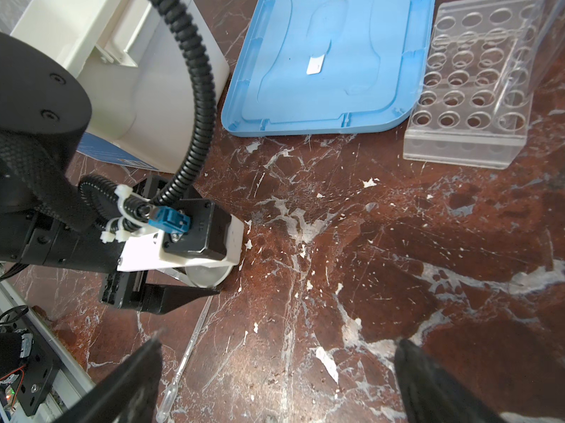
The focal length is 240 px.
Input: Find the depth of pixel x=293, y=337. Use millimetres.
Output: The camera is 222 millimetres from pixel x=293, y=337.
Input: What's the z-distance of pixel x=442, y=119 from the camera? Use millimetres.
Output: Its depth is about 200 millimetres.
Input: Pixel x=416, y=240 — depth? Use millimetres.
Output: About 207 millimetres from the camera.
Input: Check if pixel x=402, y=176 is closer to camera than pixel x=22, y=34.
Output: yep
